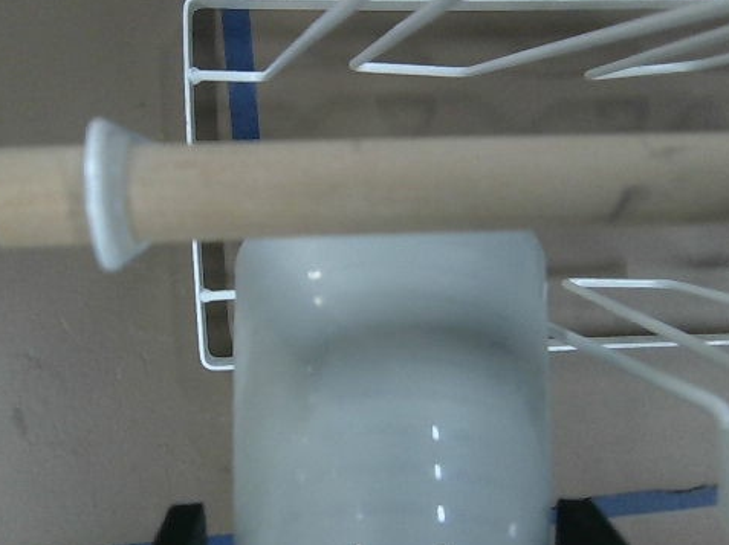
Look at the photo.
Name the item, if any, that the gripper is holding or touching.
a glossy white cup
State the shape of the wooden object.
a long cylinder
The wooden bar near column 447, row 188 — depth? No need to be exact.
95 mm
How far is point column 182, row 370 from me, looking through this camera? No need to be exact.
266 mm
Camera-to-point column 384, row 115 range? No need to be exact.
264 mm
camera to the spot near column 392, row 457 distance pls
No need to be exact.
121 mm
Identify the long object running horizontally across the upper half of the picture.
a wooden rod
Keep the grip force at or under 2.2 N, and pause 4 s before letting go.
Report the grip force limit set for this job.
2.2 N
